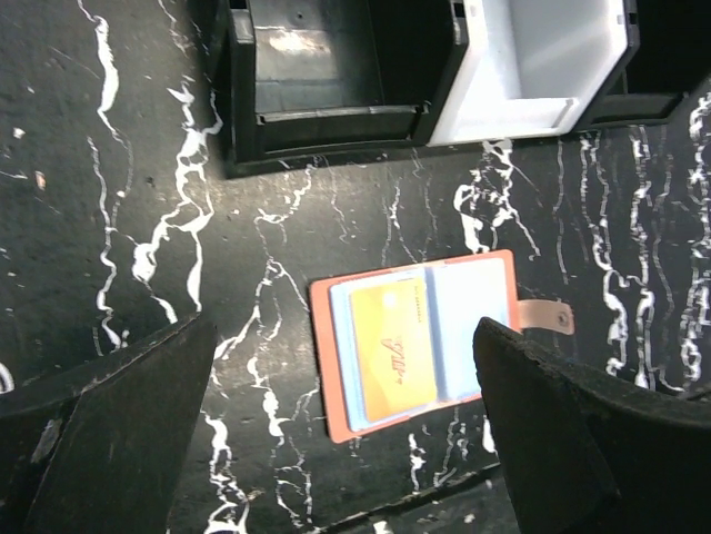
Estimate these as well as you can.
<question>Is the yellow-orange credit card still farther away than 20 centimetres along the line the tool tip is pointing? Yes or no?</question>
<answer>no</answer>
<question>Is the yellow-orange credit card leftward or rightward of the gripper?</question>
<answer>right</answer>
